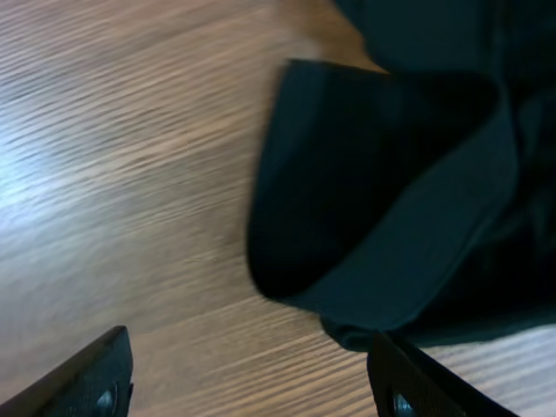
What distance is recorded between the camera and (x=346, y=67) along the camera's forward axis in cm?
18.1

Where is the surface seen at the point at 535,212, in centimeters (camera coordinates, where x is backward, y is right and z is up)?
(-19.0, 12.6, -0.2)

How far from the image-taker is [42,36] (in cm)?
16.2

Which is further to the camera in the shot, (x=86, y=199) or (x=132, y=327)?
(x=132, y=327)

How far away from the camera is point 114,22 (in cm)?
16.4

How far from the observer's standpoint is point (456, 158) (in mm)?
190

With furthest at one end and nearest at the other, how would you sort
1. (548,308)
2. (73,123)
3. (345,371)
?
(345,371) → (548,308) → (73,123)

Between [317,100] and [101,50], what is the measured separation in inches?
4.07

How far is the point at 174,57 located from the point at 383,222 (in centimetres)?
13.1

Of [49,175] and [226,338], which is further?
[226,338]

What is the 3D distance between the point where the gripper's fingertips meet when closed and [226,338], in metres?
0.13

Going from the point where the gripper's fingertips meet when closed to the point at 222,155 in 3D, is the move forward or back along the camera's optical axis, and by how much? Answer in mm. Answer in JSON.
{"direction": "forward", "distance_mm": 91}

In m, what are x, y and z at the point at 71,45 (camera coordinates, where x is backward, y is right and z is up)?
(-0.165, -0.094, 0.074)

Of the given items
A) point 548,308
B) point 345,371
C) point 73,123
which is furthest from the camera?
point 345,371

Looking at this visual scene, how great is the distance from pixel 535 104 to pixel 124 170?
7.96 inches

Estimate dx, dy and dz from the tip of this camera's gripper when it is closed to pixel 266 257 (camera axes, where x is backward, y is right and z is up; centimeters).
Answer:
(-10.6, -0.1, 0.8)

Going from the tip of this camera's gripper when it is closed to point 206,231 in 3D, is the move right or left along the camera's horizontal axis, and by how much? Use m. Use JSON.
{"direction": "left", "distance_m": 0.032}

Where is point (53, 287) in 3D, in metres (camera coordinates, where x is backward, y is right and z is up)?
(-0.193, -0.119, -0.042)

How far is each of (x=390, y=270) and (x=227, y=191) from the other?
0.09 m

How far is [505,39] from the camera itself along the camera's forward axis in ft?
0.61

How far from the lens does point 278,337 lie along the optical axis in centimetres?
21.6

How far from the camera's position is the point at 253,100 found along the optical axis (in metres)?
0.18

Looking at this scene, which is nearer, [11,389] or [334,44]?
[334,44]

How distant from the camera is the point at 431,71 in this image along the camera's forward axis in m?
0.18

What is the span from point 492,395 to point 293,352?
134 millimetres

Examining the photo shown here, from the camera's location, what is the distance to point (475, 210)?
19.1 centimetres

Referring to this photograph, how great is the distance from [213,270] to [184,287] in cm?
1.9
